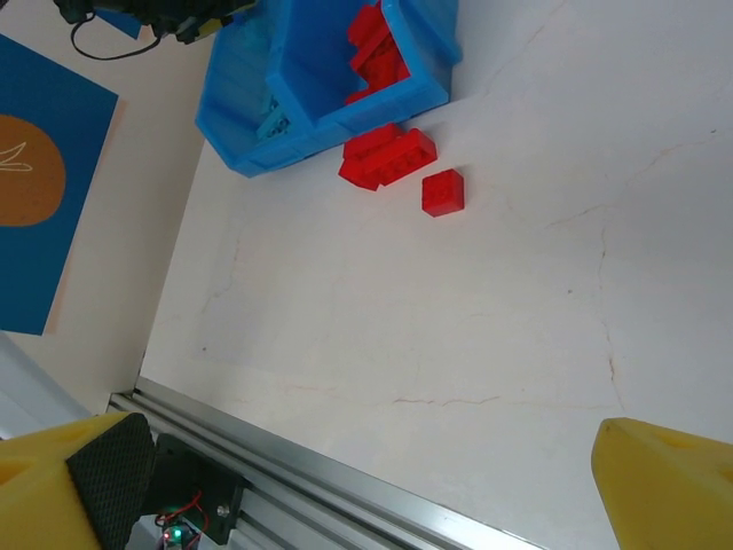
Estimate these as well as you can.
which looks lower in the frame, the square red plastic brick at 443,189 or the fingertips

The fingertips are lower in the frame.

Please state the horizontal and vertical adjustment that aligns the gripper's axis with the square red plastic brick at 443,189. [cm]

Move the gripper 6.3 centimetres right and 3.5 centimetres down.

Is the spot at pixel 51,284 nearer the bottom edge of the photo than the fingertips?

No.

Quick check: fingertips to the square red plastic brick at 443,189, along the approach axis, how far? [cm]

Looks like 30.7 centimetres.

